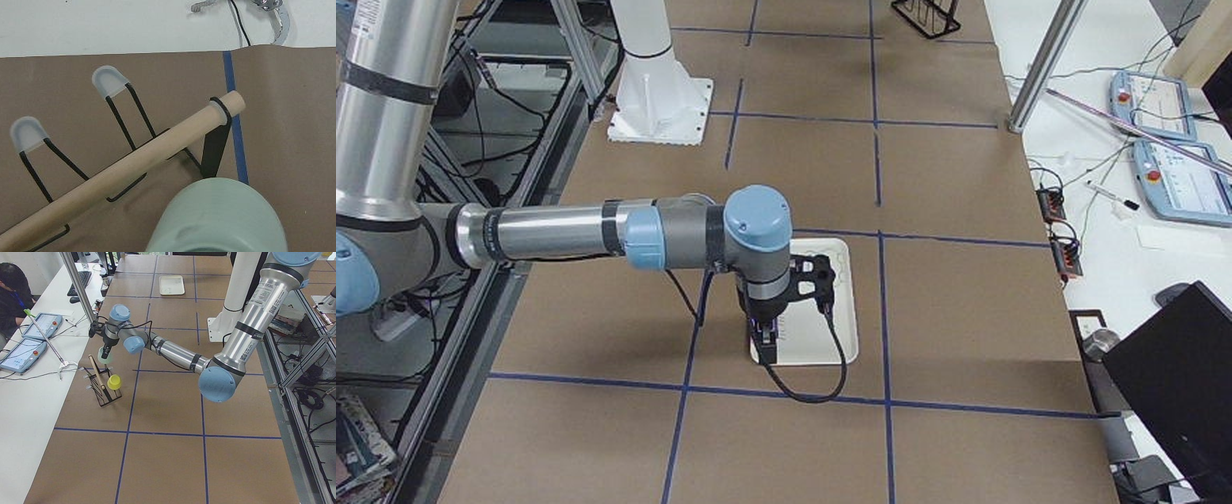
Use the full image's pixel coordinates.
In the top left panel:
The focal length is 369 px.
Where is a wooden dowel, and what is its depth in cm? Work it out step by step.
Location: (108, 184)
Endpoints: (74, 188), (87, 209)
Apparent span = sqrt((87 - 74)^2 + (209 - 188)^2) = 25 px
Physical span ≈ 1.3 cm
Depth = focal length * physical span / apparent span = 369 * 1.3 / 25 = 19.2 cm
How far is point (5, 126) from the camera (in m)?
0.404
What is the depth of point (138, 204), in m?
0.367
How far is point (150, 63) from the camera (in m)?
0.445
